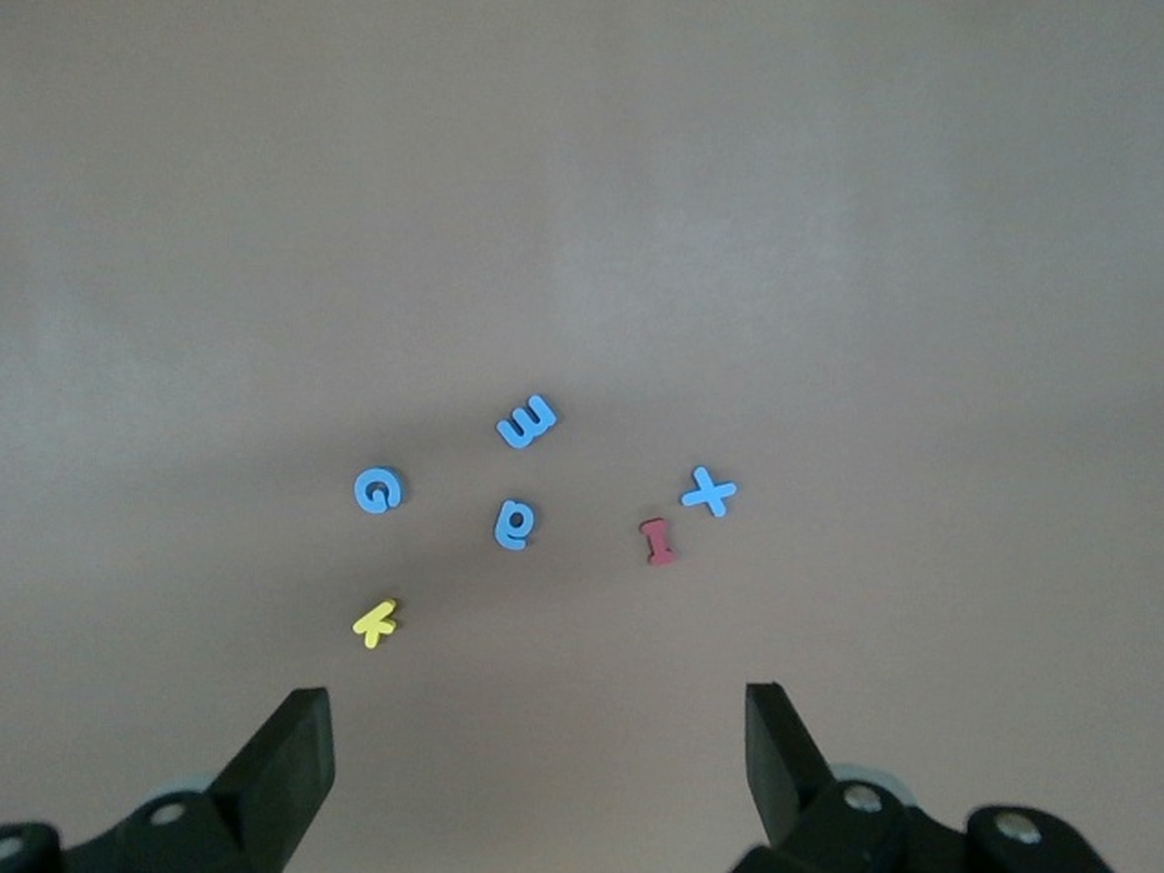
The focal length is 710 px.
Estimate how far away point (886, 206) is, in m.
0.470
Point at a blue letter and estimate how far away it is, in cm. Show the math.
Location: (519, 431)
Opposite edges: (506, 439), (547, 406)
Apparent span = √((547 - 506)² + (439 - 406)²) = 53 px
Real span ≈ 3.6 cm
Depth = focal length · real span / apparent span = 710 · 3.6 / 53 = 48.2 cm
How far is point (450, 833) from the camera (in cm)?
52.8
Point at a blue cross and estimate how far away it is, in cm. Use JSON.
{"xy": [710, 491], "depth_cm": 48.8}
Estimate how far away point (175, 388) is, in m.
0.488
